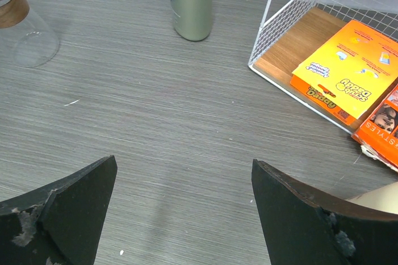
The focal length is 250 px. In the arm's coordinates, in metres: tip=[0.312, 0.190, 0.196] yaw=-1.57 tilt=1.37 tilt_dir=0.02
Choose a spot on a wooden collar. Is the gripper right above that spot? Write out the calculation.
Wooden collar: at (0, 12)
Going straight down, the gripper lands at: (193, 217)
Offset right in the image: about -0.265 m
Offset up in the image: about 0.258 m
Image right, in the arm's axes = (cos(yaw), sin(yaw)) = (cos(-1.57), sin(-1.57)) = (0.001, -1.000)
Image up, in the arm's axes = (-sin(yaw), cos(yaw)) = (1.000, 0.001)
Move = offset right * image right + offset up * image up = -0.265 * (0.001, -1.000) + 0.258 * (1.000, 0.001) = (0.258, 0.265) m
Goal = tip + move = (0.312, 0.190) + (0.258, 0.265) = (0.570, 0.455) m
Length of the move = sqrt(0.258^2 + 0.265^2) = 0.370 m
Lined up (within 0.02 m)? 0.370 >= 0.02, so no
